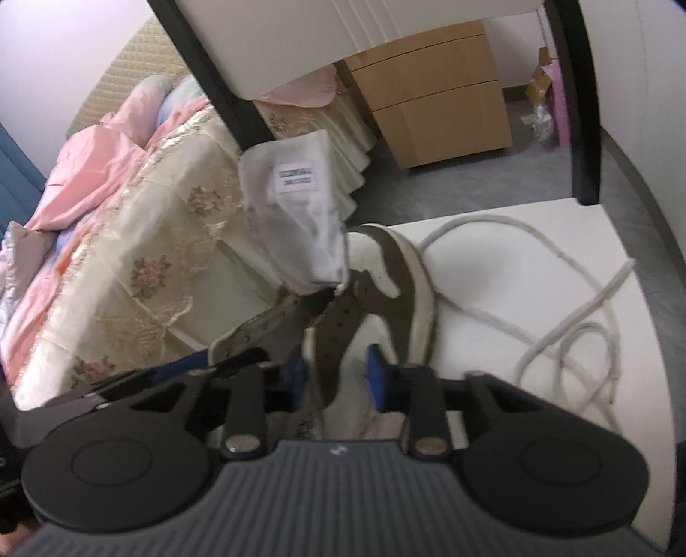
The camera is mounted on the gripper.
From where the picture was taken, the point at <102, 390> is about 14.3 cm away.
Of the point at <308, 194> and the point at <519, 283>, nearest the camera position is the point at <308, 194>.
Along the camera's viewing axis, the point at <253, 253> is 51.9 cm out.
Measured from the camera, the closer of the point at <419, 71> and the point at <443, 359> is the point at <443, 359>.
